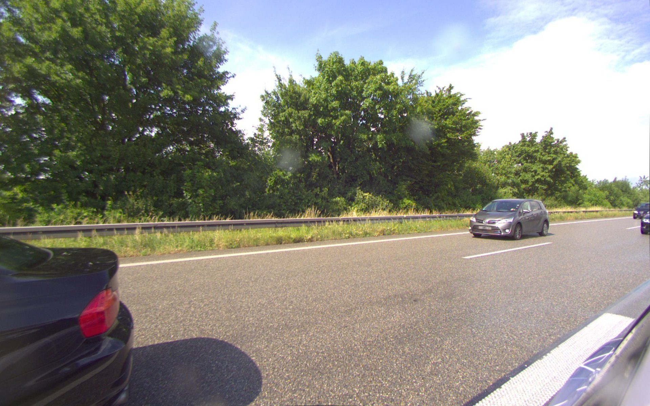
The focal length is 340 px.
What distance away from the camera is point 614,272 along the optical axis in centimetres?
692

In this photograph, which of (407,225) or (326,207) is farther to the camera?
(326,207)

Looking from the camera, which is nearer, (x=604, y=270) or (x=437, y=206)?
(x=604, y=270)

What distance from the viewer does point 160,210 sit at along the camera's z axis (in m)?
12.6

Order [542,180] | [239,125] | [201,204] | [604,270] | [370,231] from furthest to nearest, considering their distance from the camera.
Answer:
[542,180]
[239,125]
[370,231]
[201,204]
[604,270]

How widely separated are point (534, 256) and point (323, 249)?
564cm

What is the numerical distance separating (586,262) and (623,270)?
85cm

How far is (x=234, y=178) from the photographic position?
50.2 ft

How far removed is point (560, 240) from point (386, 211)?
8126 mm

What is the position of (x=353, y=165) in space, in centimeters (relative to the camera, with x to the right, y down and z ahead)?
(193, -189, 1954)

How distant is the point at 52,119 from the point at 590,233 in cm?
2233

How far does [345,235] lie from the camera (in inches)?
516

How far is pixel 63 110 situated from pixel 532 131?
4227 centimetres

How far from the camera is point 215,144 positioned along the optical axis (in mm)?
16568

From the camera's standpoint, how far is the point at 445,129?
22.8 metres

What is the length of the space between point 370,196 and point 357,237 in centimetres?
582

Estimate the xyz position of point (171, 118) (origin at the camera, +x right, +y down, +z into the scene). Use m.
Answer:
(-5.62, -2.92, 12.68)

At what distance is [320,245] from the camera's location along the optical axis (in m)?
10.7

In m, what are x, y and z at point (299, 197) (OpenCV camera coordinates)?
(-1.10, -0.09, 17.16)

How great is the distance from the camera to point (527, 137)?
3725cm

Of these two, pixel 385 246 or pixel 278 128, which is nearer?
pixel 385 246

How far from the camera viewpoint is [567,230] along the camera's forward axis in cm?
1667

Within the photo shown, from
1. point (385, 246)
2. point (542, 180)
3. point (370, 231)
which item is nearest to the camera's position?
point (385, 246)
